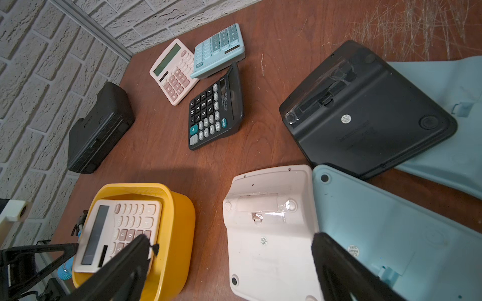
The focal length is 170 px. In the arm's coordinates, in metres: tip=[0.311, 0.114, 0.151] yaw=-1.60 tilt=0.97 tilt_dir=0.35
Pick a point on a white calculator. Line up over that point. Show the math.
White calculator: at (268, 234)
Going straight down, the gripper lands at: (281, 235)
Error right in the image ~ -0.015 m
Error up in the image ~ 0.002 m
Image right, in the arm's axes = (cos(yaw), sin(yaw)) = (cos(-1.60), sin(-1.60)) = (-0.029, -1.000)
Image up, in the arm's axes = (-sin(yaw), cos(yaw)) = (1.000, -0.029)
Move = error right * image right + error up * image up = -0.015 * (-0.029, -1.000) + 0.002 * (1.000, -0.029) = (0.002, 0.015) m
New position = tip + move = (0.311, 0.114) + (0.002, 0.015) = (0.313, 0.129) m
Distance to move = sqrt(0.002**2 + 0.015**2) = 0.015 m
Lined up before the move (within 0.02 m)? 0.015 < 0.02, so yes
